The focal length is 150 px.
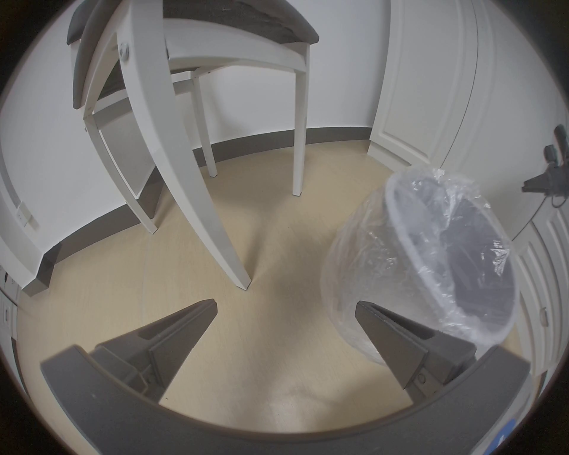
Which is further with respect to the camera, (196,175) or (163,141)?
(196,175)

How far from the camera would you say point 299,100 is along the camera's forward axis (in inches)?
11.57

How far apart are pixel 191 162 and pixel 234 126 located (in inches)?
25.71

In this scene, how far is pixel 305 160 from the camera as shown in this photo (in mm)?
678

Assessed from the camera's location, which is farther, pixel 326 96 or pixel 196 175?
pixel 326 96

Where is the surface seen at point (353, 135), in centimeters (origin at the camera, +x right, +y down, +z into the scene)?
(46.2, -61.6, 87.5)

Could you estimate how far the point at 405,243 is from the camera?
9.5 centimetres

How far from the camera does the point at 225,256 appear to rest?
0.666 feet

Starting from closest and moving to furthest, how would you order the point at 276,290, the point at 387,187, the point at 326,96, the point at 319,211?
1. the point at 387,187
2. the point at 276,290
3. the point at 319,211
4. the point at 326,96

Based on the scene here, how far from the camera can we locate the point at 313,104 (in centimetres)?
64.6

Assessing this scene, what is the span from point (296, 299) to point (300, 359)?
11.7 cm

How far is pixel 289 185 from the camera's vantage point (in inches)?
21.47

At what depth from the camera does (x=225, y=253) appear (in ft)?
0.66

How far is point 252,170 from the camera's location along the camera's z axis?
2.029ft

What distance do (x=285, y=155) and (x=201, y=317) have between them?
29.72 inches

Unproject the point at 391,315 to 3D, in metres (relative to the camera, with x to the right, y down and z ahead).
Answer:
(0.055, 0.045, 0.062)

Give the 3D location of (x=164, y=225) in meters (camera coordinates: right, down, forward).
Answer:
(-0.394, -0.008, 0.424)

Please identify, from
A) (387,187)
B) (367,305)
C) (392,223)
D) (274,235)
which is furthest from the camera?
(274,235)

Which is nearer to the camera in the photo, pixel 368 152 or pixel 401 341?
pixel 401 341

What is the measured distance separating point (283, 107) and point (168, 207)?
26.26 inches

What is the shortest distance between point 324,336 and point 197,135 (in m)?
0.82

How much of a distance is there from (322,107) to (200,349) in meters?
1.05

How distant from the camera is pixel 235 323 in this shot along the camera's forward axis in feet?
0.87
